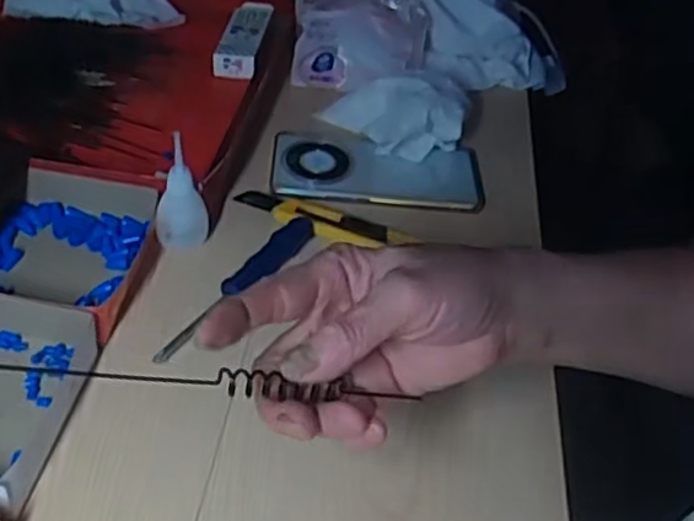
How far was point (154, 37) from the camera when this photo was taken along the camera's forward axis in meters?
0.729

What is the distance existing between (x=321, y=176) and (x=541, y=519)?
0.295m

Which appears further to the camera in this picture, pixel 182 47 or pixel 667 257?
pixel 182 47

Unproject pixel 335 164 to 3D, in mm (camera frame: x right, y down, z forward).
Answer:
(-9, -77, 607)

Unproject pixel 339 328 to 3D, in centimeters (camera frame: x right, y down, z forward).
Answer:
(-0.4, 2.9, 33.7)

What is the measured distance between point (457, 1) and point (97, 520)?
22.51 inches

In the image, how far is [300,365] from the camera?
33.0cm

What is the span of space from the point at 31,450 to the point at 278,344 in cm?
16.1

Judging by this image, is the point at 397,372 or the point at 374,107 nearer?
the point at 397,372

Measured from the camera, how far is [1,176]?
551 mm

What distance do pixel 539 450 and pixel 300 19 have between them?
42.5 centimetres

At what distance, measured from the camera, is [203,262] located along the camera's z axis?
21.01 inches

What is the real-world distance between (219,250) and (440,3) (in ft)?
1.187

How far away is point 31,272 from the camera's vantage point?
508 mm

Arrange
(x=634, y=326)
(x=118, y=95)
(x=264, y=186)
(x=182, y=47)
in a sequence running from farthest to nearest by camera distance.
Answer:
(x=182, y=47) → (x=118, y=95) → (x=264, y=186) → (x=634, y=326)

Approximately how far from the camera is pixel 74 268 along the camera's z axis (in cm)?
51.5

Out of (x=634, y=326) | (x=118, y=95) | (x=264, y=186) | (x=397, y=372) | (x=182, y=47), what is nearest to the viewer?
(x=397, y=372)

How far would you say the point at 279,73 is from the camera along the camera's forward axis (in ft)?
2.569

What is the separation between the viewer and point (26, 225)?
53.2 cm

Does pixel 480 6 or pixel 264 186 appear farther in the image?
pixel 480 6

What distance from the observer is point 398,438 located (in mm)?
448

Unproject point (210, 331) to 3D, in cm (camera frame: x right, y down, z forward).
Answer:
(-5.6, 2.9, 31.1)
